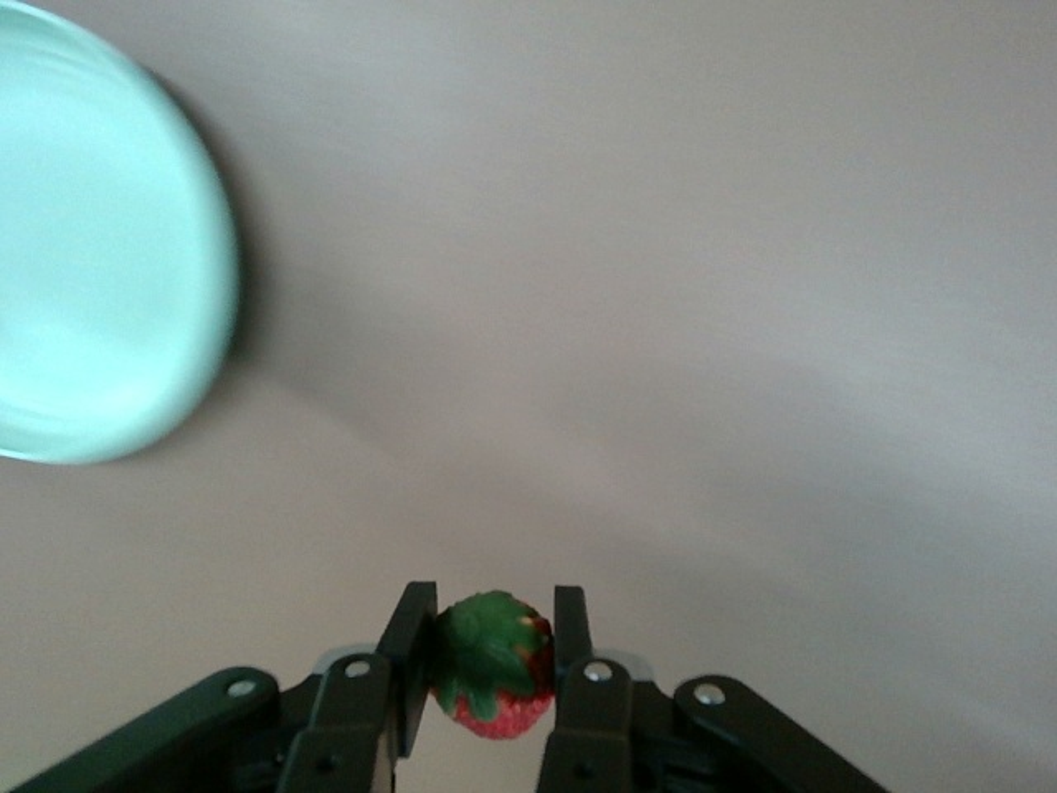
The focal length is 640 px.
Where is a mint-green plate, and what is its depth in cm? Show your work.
Position in the image: (119, 281)
Edge pixels: (118, 53), (118, 456)
Apparent size = 456 − 53 = 403 px
Physical size ≈ 17.6 cm
Depth = focal length × physical size / apparent size = 640 × 17.6 / 403 = 28.0 cm
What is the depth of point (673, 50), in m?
0.265
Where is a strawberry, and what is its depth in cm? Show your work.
Position in the image: (492, 653)
Edge pixels: (492, 592), (492, 737)
Apparent size = 737 − 592 = 145 px
Physical size ≈ 3.1 cm
Depth = focal length × physical size / apparent size = 640 × 3.1 / 145 = 13.7 cm
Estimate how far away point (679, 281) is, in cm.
28.7
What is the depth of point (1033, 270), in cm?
27.5
